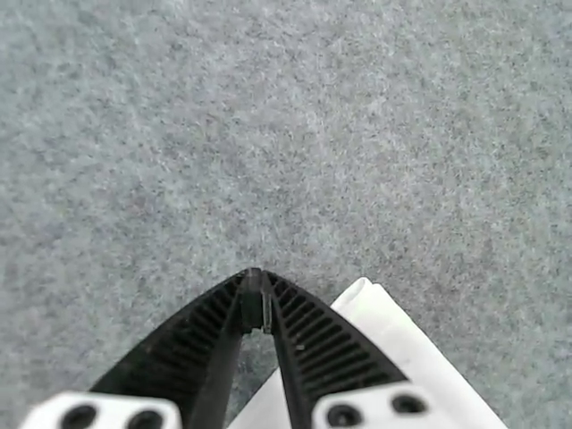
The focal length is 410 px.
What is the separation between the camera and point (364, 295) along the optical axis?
0.150m

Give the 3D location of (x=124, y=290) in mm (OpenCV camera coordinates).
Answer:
(-51, 26, 136)

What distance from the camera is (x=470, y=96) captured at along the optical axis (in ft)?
0.592

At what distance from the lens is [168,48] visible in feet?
0.498

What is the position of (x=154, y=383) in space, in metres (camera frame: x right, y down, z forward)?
(-0.024, 0.034, 0.081)

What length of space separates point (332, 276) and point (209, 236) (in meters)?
0.048

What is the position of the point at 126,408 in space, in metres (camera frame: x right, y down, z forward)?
(-0.026, 0.035, 0.072)

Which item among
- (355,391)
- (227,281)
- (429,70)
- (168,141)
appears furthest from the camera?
(429,70)

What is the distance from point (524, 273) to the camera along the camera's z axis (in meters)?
0.172

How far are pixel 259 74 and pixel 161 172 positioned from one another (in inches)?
2.13

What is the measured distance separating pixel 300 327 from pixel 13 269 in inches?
3.71

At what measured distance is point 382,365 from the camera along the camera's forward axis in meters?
0.086

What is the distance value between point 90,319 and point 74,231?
2.9 cm

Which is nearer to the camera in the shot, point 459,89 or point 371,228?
point 371,228

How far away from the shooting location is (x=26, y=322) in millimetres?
128

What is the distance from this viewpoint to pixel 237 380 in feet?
0.454

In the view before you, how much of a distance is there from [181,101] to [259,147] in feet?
0.108

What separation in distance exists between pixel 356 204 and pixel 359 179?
0.010 m

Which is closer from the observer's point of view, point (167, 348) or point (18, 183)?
point (167, 348)

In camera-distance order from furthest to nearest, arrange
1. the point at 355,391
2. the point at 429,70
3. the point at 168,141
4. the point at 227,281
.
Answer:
the point at 429,70 → the point at 168,141 → the point at 227,281 → the point at 355,391

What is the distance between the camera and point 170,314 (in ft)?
0.452

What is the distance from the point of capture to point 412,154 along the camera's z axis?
0.169m
